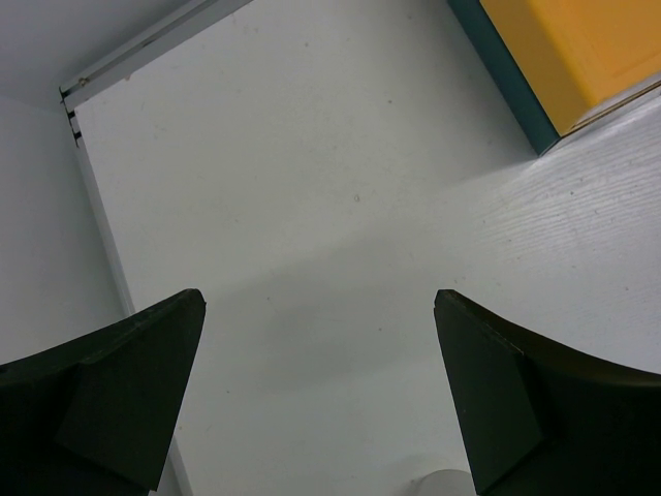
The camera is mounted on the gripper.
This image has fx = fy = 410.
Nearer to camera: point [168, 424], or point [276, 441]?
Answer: Point [168, 424].
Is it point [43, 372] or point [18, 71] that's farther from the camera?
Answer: Point [18, 71].
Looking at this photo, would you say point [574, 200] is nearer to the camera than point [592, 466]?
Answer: Nope.
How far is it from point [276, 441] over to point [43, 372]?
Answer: 0.407 meters.
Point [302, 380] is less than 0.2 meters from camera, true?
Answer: Nope.
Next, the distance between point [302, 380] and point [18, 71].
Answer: 0.505 meters.
